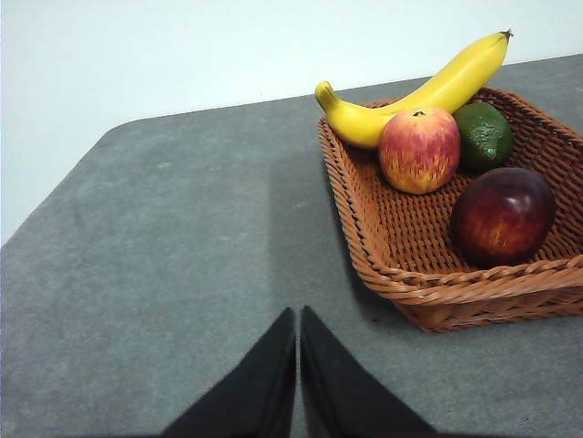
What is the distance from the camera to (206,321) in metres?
0.29

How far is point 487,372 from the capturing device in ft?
0.76

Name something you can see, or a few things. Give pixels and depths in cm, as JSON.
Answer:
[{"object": "brown wicker basket", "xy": [392, 274], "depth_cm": 21.6}, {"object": "red-and-yellow fruit", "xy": [419, 150], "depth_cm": 34.2}, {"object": "banana", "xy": [428, 88], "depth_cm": 40.9}, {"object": "plum", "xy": [503, 216], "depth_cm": 25.7}, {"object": "small green fruit", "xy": [484, 134], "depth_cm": 36.3}]

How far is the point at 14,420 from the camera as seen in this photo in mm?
245

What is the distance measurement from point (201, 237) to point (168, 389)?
0.16 metres

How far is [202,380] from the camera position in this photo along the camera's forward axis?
25.3cm

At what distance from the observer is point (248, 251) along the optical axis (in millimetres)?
355

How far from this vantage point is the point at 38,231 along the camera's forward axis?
43.0 cm

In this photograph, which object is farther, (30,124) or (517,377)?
(30,124)

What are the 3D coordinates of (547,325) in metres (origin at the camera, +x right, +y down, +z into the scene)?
(0.151, 0.064, 0.254)

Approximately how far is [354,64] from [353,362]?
67.1 cm

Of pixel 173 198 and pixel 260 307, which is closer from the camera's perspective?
pixel 260 307

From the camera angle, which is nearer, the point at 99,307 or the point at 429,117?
the point at 99,307

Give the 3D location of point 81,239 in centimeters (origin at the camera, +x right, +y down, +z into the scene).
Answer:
(-21.2, 2.0, 40.7)

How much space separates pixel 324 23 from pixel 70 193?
0.44m

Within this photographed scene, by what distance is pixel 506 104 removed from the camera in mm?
405

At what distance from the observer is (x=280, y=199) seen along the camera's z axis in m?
0.42

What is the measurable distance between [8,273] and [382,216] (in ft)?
1.11
